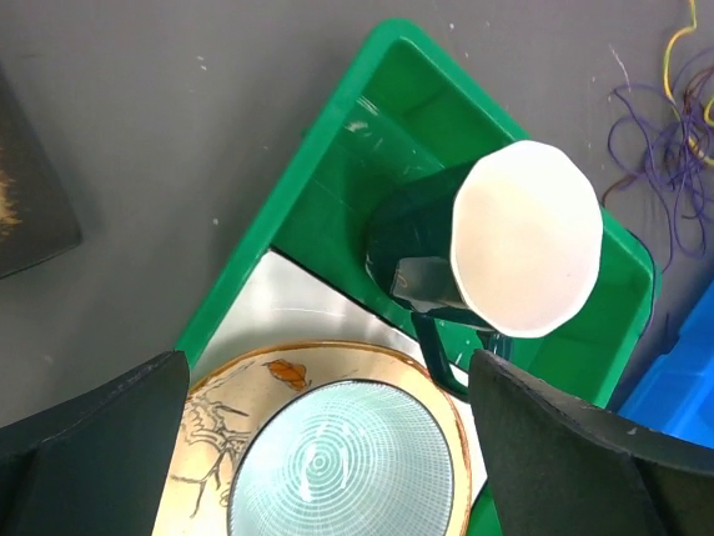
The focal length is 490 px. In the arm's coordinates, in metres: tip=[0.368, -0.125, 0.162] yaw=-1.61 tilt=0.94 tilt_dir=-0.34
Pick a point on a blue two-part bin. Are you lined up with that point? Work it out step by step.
Blue two-part bin: pixel (670, 400)
Going straight down, the gripper lands at: (244, 340)
Offset right in the picture ≈ 0.310 m
Offset up in the picture ≈ -0.052 m
Picture right, in the arm's axes = (cos(yaw), sin(yaw)) = (cos(-1.61), sin(-1.61)) = (-0.039, -0.999)
Picture up, in the arm's axes = (-sin(yaw), cos(yaw)) = (0.999, -0.039)
Move = offset right * picture right + offset up * picture up = 0.310 * (-0.039, -0.999) + (-0.052) * (0.999, -0.039) = (-0.064, -0.308) m
Target = tip + move = (0.368, -0.125) + (-0.064, -0.308) = (0.304, -0.433) m
Distance to move = sqrt((-0.064)^2 + (-0.308)^2) = 0.315 m
Lined up (within 0.02 m)? 0.315 >= 0.02, so no
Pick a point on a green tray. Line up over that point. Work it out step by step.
Green tray: pixel (407, 115)
Going straight down, the gripper lands at: (244, 340)
Offset right in the picture ≈ 0.100 m
Offset up in the picture ≈ 0.133 m
Picture right, in the arm's axes = (cos(yaw), sin(yaw)) = (cos(-1.61), sin(-1.61)) = (-0.039, -0.999)
Picture up, in the arm's axes = (-sin(yaw), cos(yaw)) = (0.999, -0.039)
Move = offset right * picture right + offset up * picture up = 0.100 * (-0.039, -0.999) + 0.133 * (0.999, -0.039) = (0.129, -0.105) m
Target = tip + move = (0.368, -0.125) + (0.129, -0.105) = (0.497, -0.230) m
Distance to move = sqrt(0.129^2 + (-0.105)^2) = 0.166 m
Lined up already (within 0.02 m)? 0.166 >= 0.02, so no
